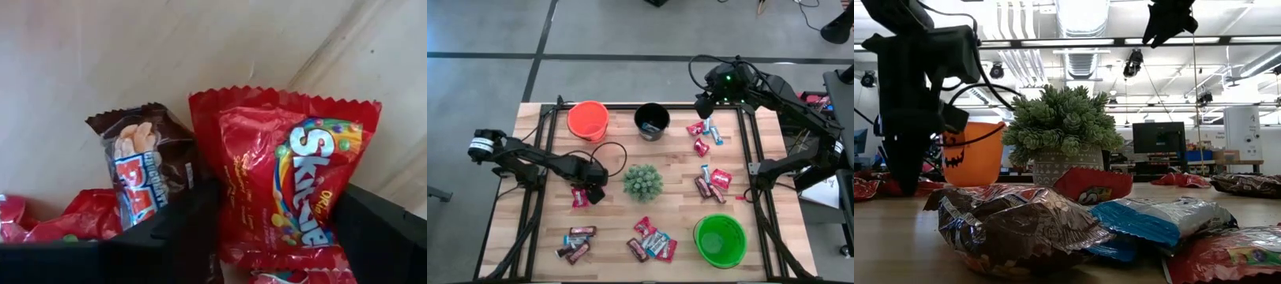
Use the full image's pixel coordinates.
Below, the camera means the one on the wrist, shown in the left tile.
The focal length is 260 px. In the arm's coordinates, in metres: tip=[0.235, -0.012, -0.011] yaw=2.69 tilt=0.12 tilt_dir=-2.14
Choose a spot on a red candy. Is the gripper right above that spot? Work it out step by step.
Red candy: pixel (292, 169)
Going straight down, the gripper lands at: (274, 189)
Error right in the picture ≈ 0.003 m
Error up in the picture ≈ 0.016 m
Picture right, in the arm's axes = (cos(yaw), sin(yaw)) = (cos(2.69), sin(2.69)) = (-0.900, 0.436)
Picture up, in the arm's axes = (-sin(yaw), cos(yaw)) = (-0.436, -0.900)
Move = error right · picture right + error up · picture up = 0.003 · (-0.900, 0.436) + 0.016 · (-0.436, -0.900) = (-0.010, -0.013) m
Target = tip + move = (0.235, -0.012) + (-0.010, -0.013) = (0.225, -0.025) m
Distance to move = √((-0.010)² + (-0.013)²) = 0.016 m
Lined up (within 0.02 m)? 0.016 < 0.02, so yes
